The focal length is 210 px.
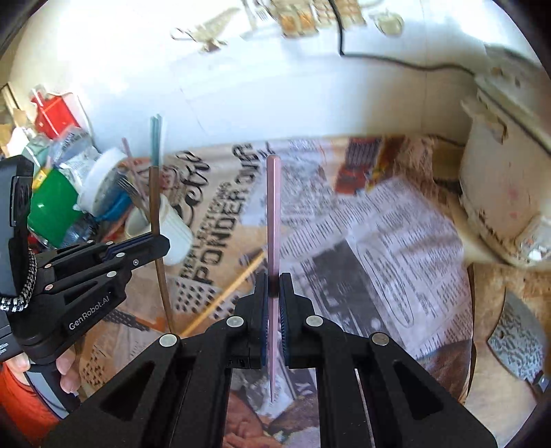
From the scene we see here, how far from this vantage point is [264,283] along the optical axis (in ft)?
0.356

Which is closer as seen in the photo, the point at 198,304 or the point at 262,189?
the point at 198,304

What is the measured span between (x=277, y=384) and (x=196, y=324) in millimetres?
139

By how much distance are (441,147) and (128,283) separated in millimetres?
651

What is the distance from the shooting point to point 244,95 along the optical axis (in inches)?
12.93

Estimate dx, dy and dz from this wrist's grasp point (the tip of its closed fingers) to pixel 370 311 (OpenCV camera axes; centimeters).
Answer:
(11.9, 6.3, 8.9)

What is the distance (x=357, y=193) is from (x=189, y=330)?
33.3 cm

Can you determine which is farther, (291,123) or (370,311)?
(291,123)

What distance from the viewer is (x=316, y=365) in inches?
2.64

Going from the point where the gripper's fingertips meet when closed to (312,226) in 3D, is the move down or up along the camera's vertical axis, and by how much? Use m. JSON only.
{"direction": "up", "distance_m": 0.038}

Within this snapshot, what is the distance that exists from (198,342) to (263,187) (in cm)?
34.1

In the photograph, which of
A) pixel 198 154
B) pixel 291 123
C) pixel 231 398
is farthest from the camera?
pixel 198 154

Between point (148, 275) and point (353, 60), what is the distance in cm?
50.5

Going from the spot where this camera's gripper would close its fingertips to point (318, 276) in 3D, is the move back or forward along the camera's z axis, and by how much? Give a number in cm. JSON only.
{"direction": "forward", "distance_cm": 13.5}

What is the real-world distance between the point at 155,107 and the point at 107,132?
226 mm

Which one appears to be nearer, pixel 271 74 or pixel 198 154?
pixel 271 74

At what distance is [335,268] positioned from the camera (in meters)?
0.263

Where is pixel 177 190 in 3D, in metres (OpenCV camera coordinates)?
(-0.221, -0.089, 0.471)

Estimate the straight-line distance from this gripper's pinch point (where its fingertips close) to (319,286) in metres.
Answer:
0.145

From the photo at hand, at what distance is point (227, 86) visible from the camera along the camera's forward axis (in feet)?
1.037

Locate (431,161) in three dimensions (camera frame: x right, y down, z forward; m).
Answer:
(0.256, -0.104, 0.251)

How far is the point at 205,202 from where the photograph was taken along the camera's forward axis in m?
0.412

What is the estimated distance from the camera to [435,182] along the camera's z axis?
264 millimetres

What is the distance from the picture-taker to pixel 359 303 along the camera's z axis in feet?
0.747

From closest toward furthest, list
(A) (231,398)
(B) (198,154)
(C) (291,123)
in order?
(A) (231,398)
(C) (291,123)
(B) (198,154)

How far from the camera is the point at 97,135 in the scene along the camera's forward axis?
0.444 meters

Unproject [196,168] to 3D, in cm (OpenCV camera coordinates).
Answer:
(-17.7, -14.4, 48.2)
